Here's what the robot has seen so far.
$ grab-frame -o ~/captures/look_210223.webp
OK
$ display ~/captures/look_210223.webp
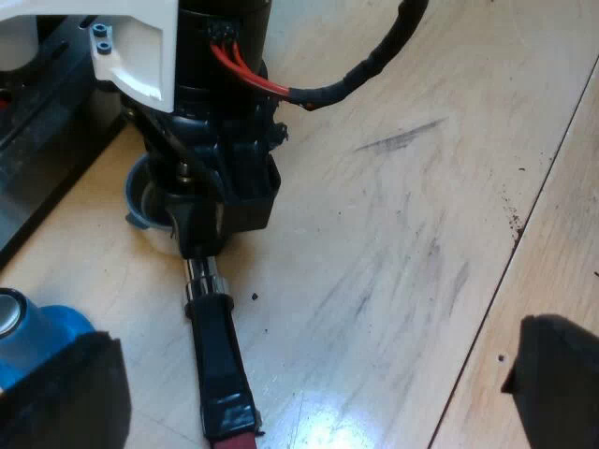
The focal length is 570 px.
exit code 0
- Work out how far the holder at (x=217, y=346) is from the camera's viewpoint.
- around 28.3 centimeters
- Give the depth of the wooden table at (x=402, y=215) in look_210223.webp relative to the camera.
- around 35.1 centimeters
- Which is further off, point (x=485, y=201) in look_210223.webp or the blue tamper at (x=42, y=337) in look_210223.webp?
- point (x=485, y=201) in look_210223.webp
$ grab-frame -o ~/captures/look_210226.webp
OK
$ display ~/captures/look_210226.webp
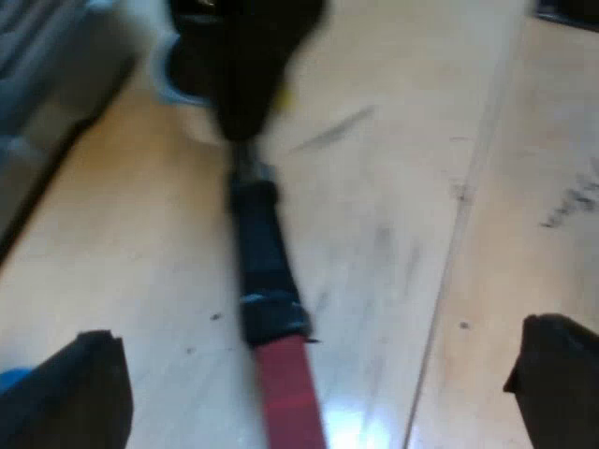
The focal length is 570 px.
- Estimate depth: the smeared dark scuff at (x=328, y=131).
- around 37.9 centimeters
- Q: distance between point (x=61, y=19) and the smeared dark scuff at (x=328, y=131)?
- around 17.5 centimeters
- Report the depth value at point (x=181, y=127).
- around 38.0 centimeters
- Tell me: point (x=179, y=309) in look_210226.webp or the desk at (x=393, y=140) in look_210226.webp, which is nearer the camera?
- point (x=179, y=309) in look_210226.webp
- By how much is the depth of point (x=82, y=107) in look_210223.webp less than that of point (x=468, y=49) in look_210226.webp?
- 9.7 centimeters
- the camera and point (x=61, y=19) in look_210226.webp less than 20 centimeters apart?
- no
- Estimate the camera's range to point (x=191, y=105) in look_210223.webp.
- around 22.0 centimeters
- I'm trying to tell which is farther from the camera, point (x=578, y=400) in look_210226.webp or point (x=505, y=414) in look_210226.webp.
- point (x=505, y=414) in look_210226.webp
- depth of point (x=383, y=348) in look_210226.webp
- around 31.2 centimeters
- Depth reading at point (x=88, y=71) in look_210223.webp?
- around 31.4 centimeters
